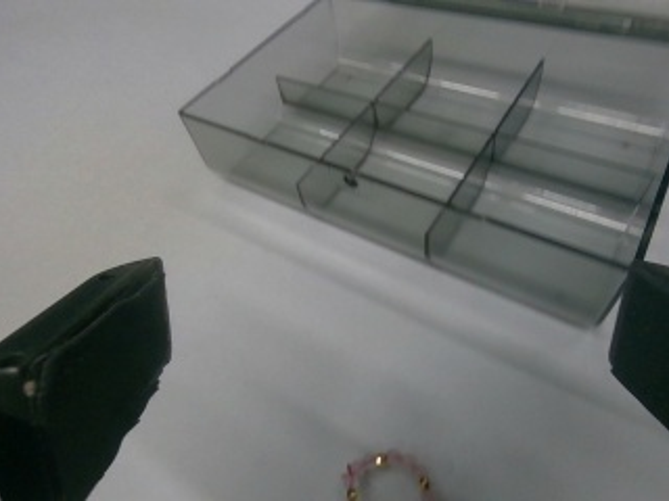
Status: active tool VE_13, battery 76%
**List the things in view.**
A clear divided plastic box, a pink and gold beaded loop, a white surface and two dark gripper fingers.

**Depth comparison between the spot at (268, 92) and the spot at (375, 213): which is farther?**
The spot at (268, 92)

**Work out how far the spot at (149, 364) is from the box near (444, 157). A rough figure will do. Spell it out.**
One hundred seventy-one millimetres

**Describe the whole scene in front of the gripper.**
A clear, grey-tinted plastic container with several compartments sits on a plain white surface. Nearer the camera, part of a beaded loop with pink and gold beads shows at the bottom edge. Two dark gripper fingers come in from the left and right sides.

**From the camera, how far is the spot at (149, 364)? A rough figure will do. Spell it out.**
Seventy-eight millimetres

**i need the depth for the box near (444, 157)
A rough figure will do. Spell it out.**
Two hundred thirteen millimetres

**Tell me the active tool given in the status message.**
VE_13

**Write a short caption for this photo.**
Clear compartment box and beaded loop on white

